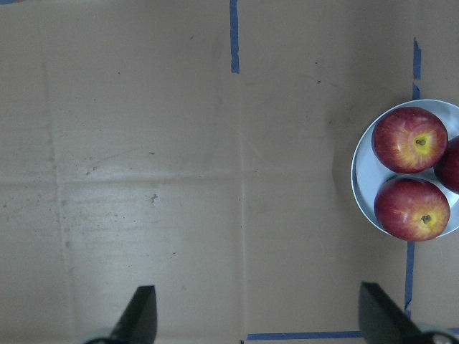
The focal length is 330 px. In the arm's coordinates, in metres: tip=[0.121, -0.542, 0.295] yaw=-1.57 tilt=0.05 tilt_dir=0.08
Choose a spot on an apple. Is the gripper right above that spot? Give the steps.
Apple: at (410, 136)
Where the gripper would land: (242, 202)
Offset right in the image ≈ 0.188 m
Offset up in the image ≈ 0.083 m
Image right, in the arm's axes = (cos(yaw), sin(yaw)) = (cos(-1.57), sin(-1.57)) = (0.001, -1.000)
Image up, in the arm's axes = (-sin(yaw), cos(yaw)) = (1.000, 0.001)
Move = offset right × image right + offset up × image up = 0.188 × (0.001, -1.000) + 0.083 × (1.000, 0.001) = (0.083, -0.188) m
New position = tip + move = (0.121, -0.542) + (0.083, -0.188) = (0.204, -0.730) m
Length of the move = √(0.083² + (-0.188)²) = 0.206 m
Lined up (within 0.02 m)? 0.206 ≥ 0.02, so no
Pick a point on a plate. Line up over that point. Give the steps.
Plate: at (368, 173)
Where the gripper would land: (242, 202)
Offset right in the image ≈ 0.167 m
Offset up in the image ≈ 0.037 m
Image right, in the arm's axes = (cos(yaw), sin(yaw)) = (cos(-1.57), sin(-1.57)) = (0.001, -1.000)
Image up, in the arm's axes = (-sin(yaw), cos(yaw)) = (1.000, 0.001)
Move = offset right × image right + offset up × image up = 0.167 × (0.001, -1.000) + 0.037 × (1.000, 0.001) = (0.037, -0.167) m
New position = tip + move = (0.121, -0.542) + (0.037, -0.167) = (0.158, -0.709) m
Length of the move = √(0.037² + (-0.167)²) = 0.171 m
Lined up to begin with (within 0.02 m)? 0.171 ≥ 0.02, so no
